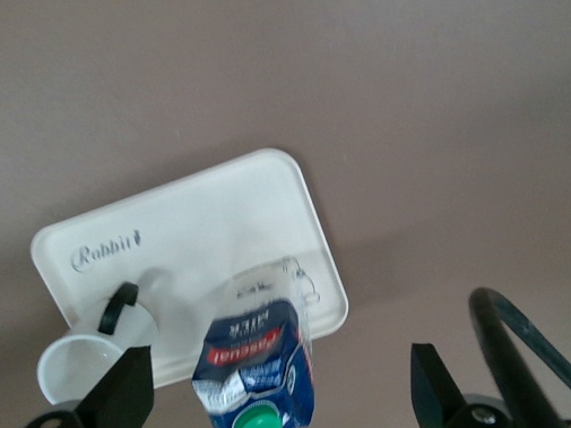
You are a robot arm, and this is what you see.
left/right + up/down from the gripper's centerline to the blue milk carton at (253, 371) -> 25 mm to the left, then 72 mm down
Left/right offset of the white cup with respect to the end effector? -> 234 mm to the left
Figure out if the end effector must move up or down in its own image frame to point at the white cup. -> Down
